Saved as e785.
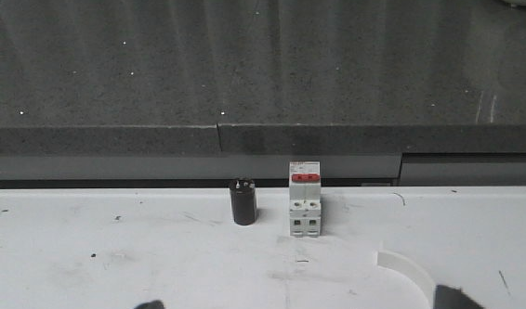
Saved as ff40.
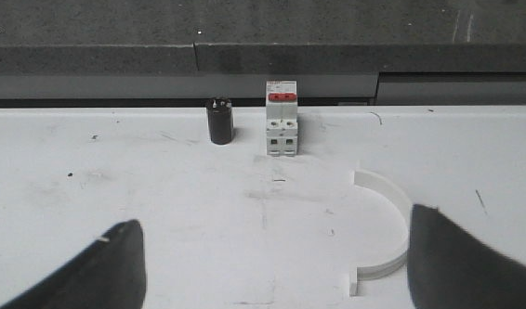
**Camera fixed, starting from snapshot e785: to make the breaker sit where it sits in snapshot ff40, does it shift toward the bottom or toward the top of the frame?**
toward the top

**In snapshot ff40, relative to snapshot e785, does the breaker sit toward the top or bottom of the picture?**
top

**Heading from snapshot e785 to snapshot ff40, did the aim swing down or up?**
down

